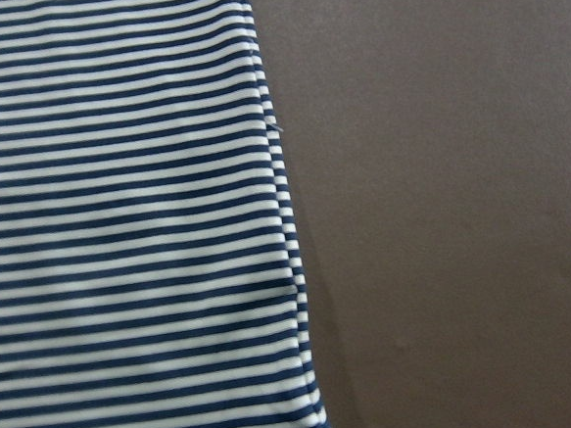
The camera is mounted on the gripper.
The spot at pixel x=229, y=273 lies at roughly 16.1cm from the camera.
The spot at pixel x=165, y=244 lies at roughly 16.5cm from the camera.
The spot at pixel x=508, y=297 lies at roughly 16.6cm from the camera.
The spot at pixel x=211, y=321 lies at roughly 15.7cm from the camera.
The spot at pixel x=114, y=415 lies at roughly 14.9cm from the camera.
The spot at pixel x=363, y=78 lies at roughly 18.5cm from the camera.
